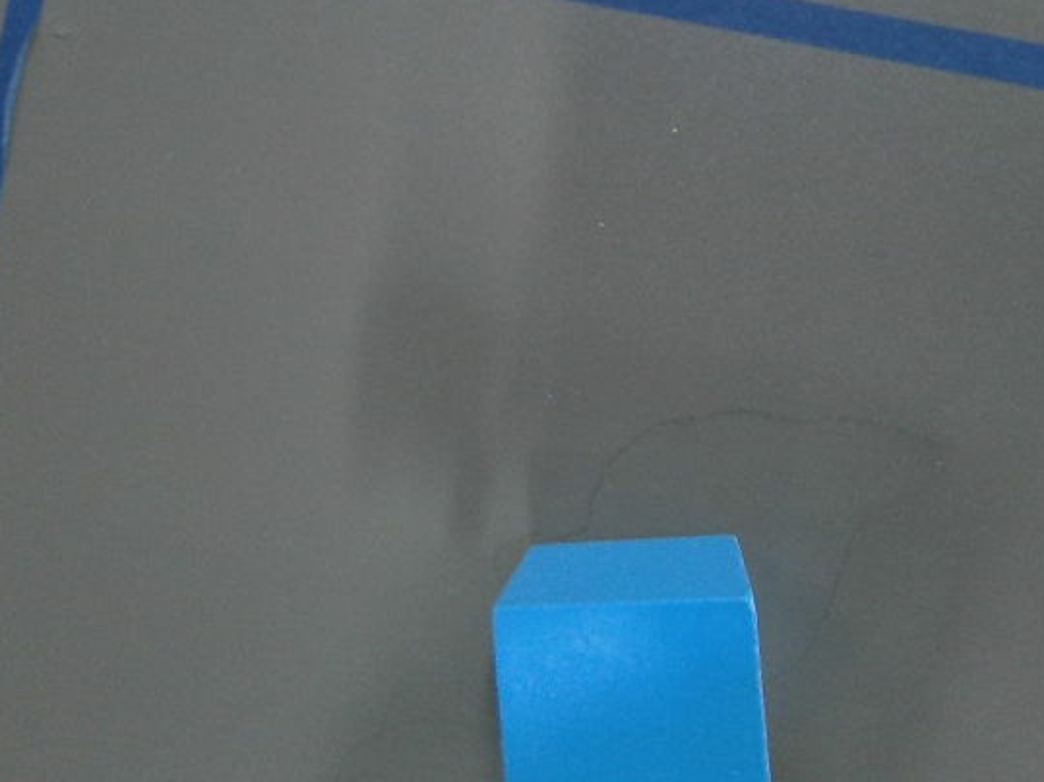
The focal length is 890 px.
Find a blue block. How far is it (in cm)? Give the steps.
Position in the image: (626, 637)
Edges: (496, 671), (757, 657)
Apparent size = √((757 - 496)² + (671 - 657)²) = 261 px
Real size ≈ 5.0 cm
Distance from the camera = focal length × real size / apparent size = 890 × 5.0 / 261 = 17.0 cm
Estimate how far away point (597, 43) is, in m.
0.220
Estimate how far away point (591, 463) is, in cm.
22.1
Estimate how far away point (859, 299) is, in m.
0.214
